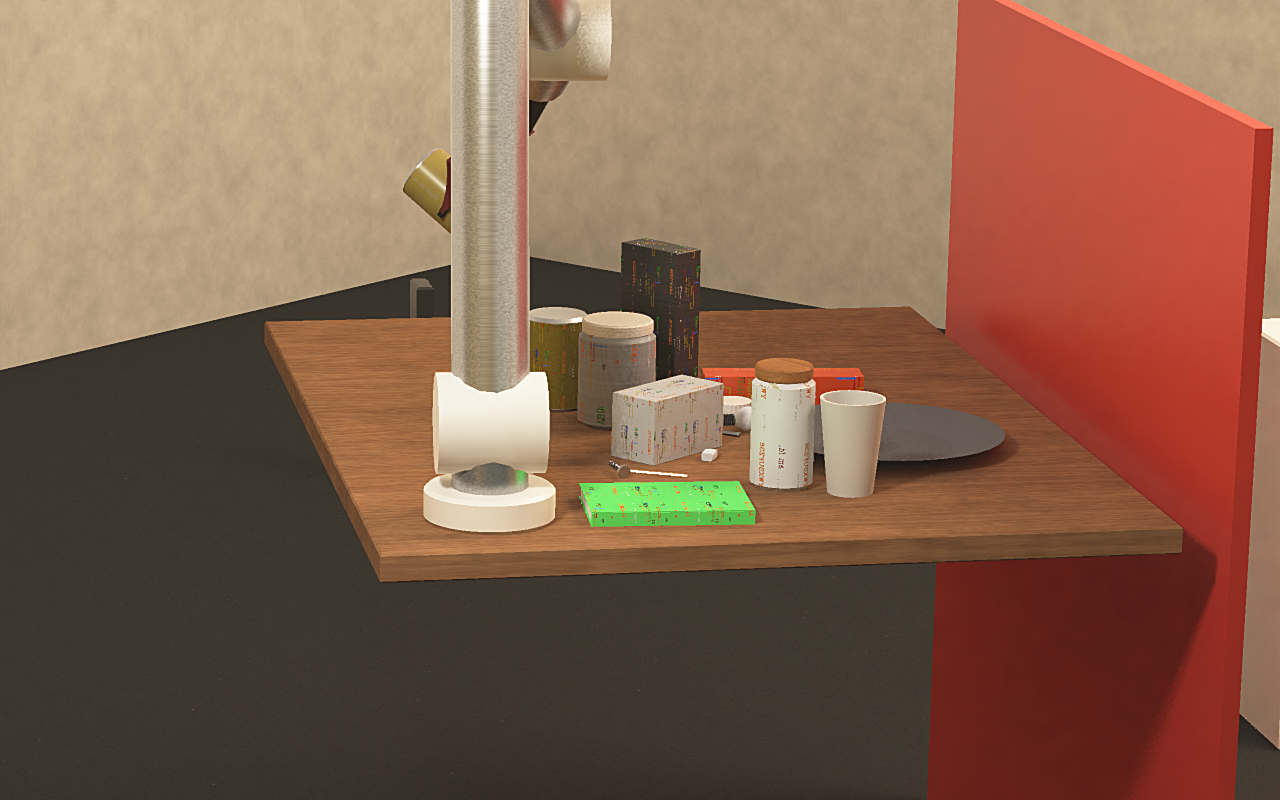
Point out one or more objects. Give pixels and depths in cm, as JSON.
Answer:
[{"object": "can", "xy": [556, 353], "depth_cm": 455.8}, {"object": "jar", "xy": [782, 425], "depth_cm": 422.8}]

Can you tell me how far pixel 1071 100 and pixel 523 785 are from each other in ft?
4.344

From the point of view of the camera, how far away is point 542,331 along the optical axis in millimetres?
4555

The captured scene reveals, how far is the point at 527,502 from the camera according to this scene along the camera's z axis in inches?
160.11

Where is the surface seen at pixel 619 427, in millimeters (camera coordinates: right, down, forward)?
(-23, 30, 4371)

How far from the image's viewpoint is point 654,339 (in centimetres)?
449.8

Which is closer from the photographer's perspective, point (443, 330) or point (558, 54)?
point (558, 54)

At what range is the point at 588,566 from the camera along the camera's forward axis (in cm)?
402.9

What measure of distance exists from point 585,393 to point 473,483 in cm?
44.3

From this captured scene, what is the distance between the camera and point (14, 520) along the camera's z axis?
6639mm

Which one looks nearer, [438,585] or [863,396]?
[863,396]

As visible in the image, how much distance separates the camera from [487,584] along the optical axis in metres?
6.327

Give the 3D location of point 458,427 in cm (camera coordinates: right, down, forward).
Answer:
(-18.5, 2.8, 404.7)

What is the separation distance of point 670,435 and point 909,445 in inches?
11.06

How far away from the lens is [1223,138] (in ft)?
13.590

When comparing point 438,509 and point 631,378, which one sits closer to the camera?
point 438,509

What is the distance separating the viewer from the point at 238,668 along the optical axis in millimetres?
5872

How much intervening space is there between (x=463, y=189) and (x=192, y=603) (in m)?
2.262
